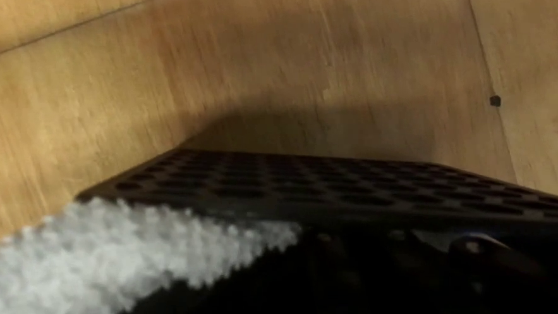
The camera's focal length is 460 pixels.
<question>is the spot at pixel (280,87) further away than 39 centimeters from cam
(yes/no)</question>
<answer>No</answer>
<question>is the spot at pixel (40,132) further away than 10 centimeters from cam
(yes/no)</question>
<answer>Yes</answer>
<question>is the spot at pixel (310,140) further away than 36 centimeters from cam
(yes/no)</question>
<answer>No</answer>
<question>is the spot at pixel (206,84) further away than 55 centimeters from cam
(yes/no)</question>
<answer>No</answer>
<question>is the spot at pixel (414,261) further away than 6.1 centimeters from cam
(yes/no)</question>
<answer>Yes</answer>
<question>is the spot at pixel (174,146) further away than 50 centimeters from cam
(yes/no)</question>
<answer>No</answer>
